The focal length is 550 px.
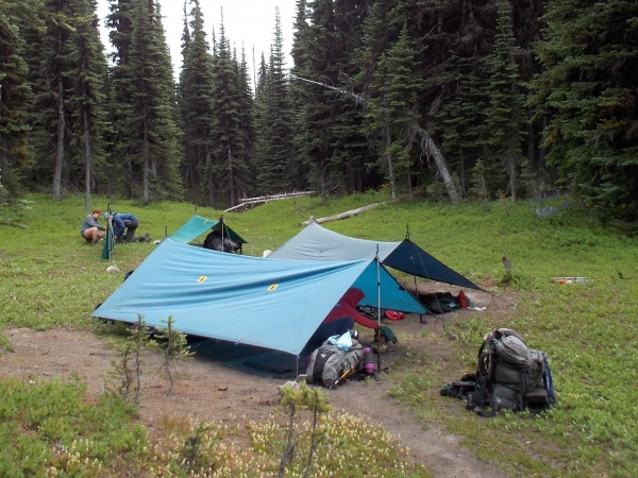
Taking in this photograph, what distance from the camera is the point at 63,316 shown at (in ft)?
28.7

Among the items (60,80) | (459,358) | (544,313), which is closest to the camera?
(459,358)

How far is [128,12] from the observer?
3446cm

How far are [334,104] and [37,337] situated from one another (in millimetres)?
23159

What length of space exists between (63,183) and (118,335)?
23358mm

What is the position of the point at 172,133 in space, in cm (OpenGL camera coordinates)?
(-891, 644, -3319)

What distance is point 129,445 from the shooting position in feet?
14.4

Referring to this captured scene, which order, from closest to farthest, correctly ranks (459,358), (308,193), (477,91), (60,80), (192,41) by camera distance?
(459,358), (477,91), (60,80), (308,193), (192,41)

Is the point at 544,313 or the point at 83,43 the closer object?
the point at 544,313

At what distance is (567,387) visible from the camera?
6279mm

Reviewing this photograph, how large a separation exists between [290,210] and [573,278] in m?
20.3

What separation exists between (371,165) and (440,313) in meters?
16.0

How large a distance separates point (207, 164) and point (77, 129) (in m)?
15.4

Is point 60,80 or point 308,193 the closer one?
point 60,80

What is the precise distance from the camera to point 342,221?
23453 millimetres

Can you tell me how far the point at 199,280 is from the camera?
28.1ft

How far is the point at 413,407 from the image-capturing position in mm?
6076

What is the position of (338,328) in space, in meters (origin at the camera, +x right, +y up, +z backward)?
(0.26, -1.24, -7.70)

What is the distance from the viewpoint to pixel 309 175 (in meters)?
34.5

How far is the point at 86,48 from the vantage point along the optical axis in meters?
24.5

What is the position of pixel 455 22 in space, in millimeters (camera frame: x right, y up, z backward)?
(5526, 8805, -22926)

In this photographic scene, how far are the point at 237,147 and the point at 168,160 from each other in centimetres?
714
